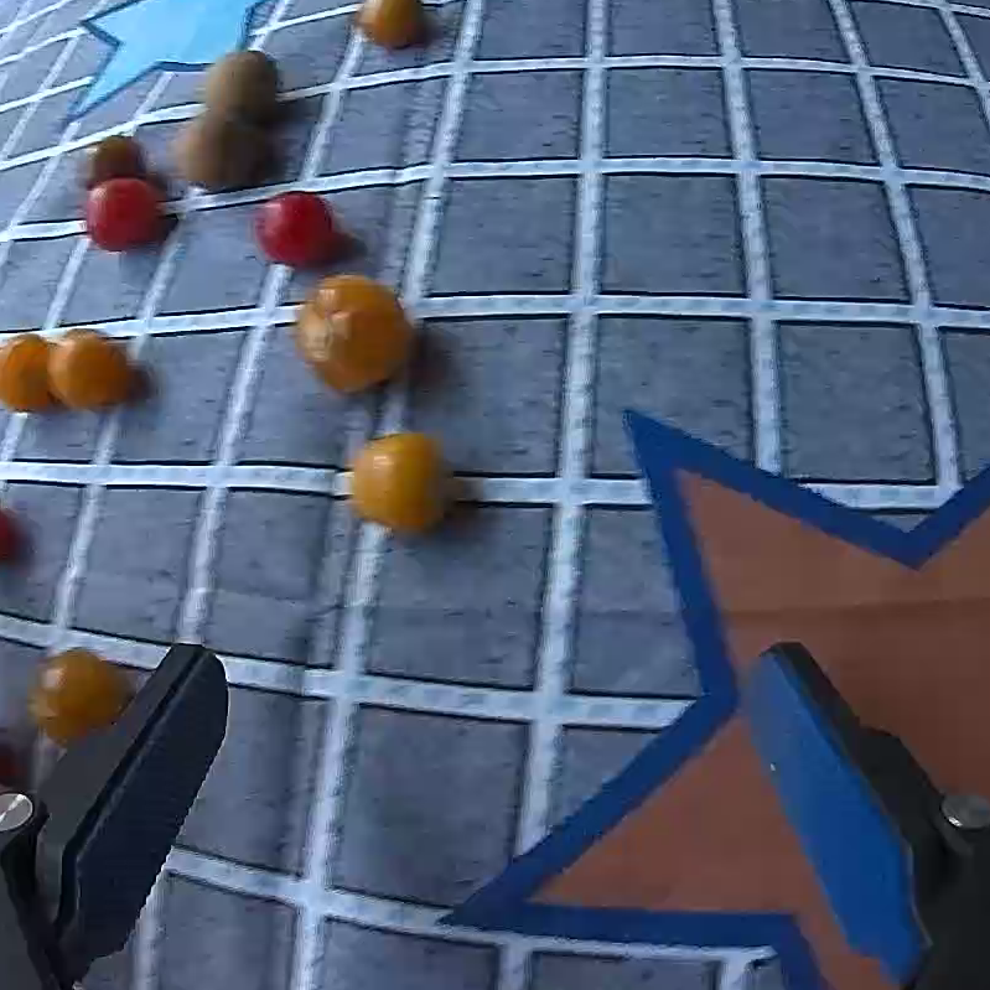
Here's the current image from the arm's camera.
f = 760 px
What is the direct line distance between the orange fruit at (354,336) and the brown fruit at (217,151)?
8.7 cm
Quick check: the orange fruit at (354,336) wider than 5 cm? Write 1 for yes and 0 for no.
0
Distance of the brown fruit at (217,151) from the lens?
19.2 cm
